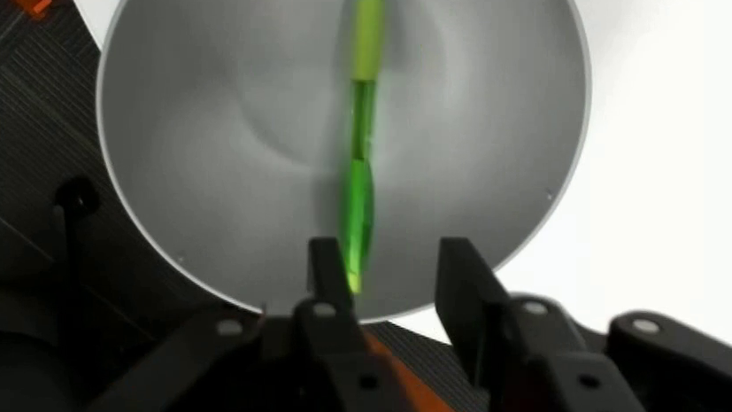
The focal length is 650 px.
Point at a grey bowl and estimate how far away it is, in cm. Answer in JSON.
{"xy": [220, 92], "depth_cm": 28.2}
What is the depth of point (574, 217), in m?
0.322
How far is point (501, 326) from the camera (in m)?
0.128
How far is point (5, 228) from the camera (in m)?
1.295
